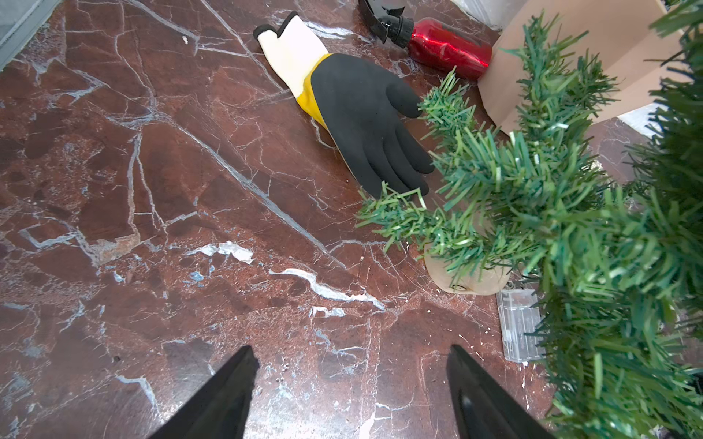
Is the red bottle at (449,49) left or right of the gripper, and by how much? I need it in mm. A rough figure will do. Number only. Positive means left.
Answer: -133
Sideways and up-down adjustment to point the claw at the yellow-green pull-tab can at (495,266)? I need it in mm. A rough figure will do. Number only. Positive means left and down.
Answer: yellow-green pull-tab can not visible
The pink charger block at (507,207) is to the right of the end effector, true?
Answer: can't see any pink charger block
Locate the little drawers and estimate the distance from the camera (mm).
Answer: not visible
